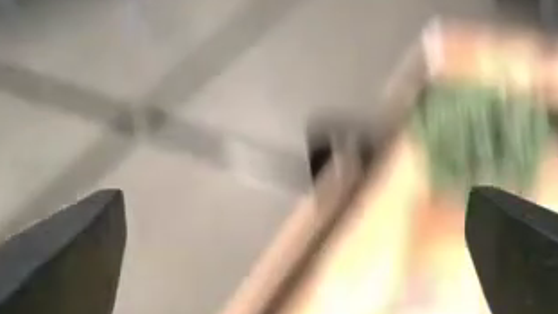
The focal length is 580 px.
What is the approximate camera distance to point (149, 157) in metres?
2.22

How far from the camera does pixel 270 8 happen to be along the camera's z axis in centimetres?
294.2

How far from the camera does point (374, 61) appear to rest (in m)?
2.42

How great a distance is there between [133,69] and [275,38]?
0.69 m

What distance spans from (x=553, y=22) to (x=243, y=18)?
142.9 centimetres

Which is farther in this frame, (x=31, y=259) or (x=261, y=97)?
(x=261, y=97)

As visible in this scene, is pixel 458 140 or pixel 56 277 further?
pixel 458 140

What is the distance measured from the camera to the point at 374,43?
8.212 feet

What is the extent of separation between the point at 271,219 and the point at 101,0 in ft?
7.17

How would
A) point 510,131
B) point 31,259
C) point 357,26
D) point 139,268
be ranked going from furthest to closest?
1. point 357,26
2. point 139,268
3. point 510,131
4. point 31,259

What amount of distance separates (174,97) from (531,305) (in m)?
2.48

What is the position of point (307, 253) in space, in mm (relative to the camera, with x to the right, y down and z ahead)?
(30, 102, 632)

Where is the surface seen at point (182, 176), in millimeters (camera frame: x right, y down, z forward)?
(-353, 69, 2106)

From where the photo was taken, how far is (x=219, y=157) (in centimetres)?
214.5

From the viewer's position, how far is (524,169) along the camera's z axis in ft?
1.84

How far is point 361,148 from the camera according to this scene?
731 mm

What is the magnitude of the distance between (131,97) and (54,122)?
35.8 centimetres

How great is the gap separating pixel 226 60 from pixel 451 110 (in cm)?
214.7

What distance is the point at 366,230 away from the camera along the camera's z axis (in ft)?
2.14

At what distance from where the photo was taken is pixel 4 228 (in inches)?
81.79

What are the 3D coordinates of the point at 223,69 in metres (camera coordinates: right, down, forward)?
(-0.252, -0.398, 2.589)

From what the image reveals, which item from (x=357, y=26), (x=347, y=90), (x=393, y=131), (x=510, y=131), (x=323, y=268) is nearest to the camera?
(x=510, y=131)

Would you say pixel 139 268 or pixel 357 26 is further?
pixel 357 26
